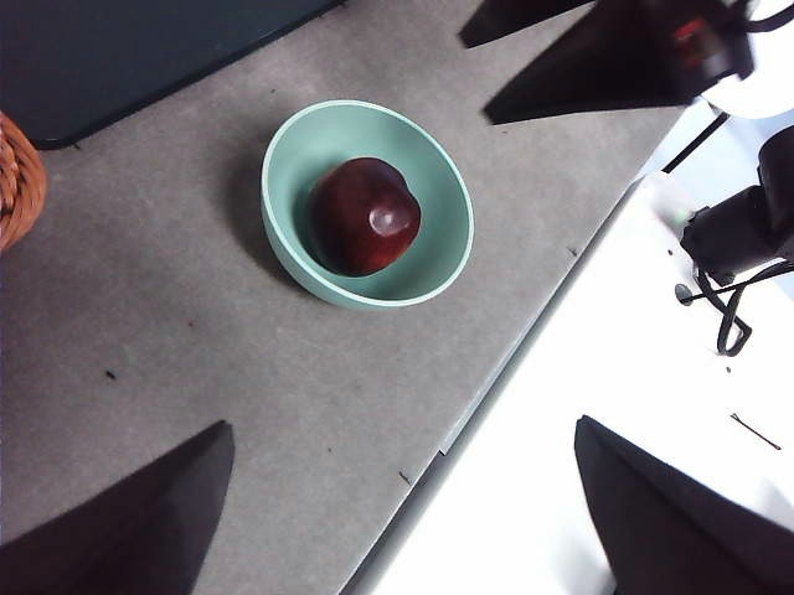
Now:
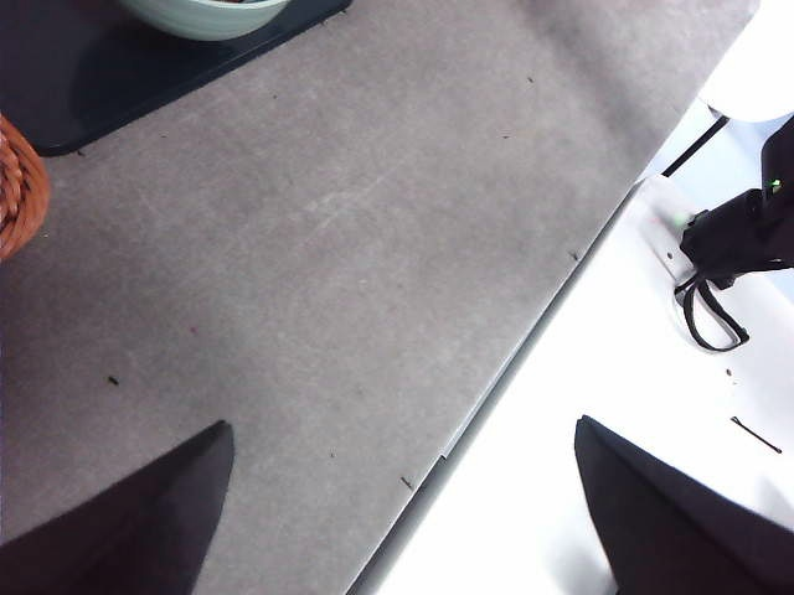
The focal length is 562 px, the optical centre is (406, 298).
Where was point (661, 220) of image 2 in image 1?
[661, 217]
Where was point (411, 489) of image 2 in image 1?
[409, 484]
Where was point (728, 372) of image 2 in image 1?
[728, 369]
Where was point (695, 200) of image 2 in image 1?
[695, 195]
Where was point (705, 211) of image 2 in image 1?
[705, 208]
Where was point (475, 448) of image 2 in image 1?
[474, 443]
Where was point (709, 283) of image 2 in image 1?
[710, 280]
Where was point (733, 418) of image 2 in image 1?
[733, 415]
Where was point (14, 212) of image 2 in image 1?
[10, 205]
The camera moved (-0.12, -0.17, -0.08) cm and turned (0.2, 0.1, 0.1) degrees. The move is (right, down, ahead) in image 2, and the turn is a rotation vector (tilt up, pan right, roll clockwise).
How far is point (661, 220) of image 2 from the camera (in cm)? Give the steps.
Same point in image 1: (661, 217)
Lens distortion: small
Without the rotation = (661, 217) rotated by (-0.2, -0.1, -0.1) degrees = (660, 219)
Parallax in x = 660 − 661 = -1 px, too small to triangulate
Estimated depth ≈ 49.4 cm
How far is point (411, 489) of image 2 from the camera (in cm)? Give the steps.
Same point in image 1: (409, 484)
Lens distortion: small
Without the rotation = (409, 484) rotated by (-0.2, -0.1, -0.1) degrees = (408, 486)
Parallax in x = 408 − 411 = -3 px, too small to triangulate
Estimated depth ≈ 31.5 cm
